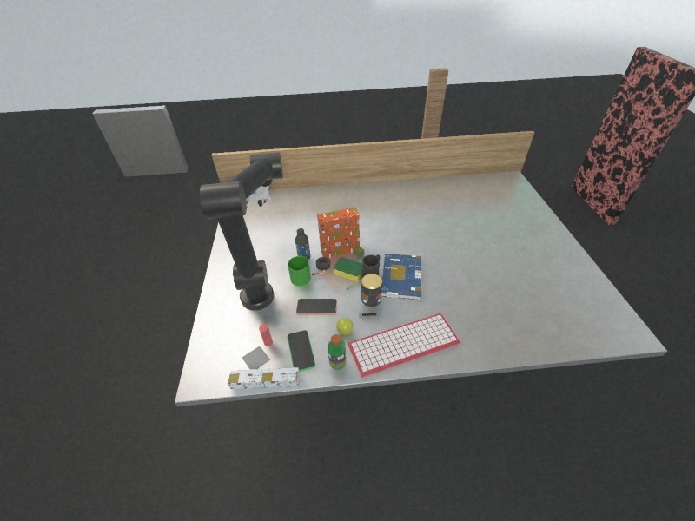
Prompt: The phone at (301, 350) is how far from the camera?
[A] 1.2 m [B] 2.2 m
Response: A

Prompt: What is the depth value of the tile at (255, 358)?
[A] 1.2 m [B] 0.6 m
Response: A

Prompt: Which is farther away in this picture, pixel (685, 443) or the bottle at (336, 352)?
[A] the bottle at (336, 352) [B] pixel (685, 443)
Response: B

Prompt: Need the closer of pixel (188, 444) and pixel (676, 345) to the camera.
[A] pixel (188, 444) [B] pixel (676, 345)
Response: A

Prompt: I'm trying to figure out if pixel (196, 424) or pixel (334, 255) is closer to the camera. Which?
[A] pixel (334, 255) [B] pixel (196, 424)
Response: A

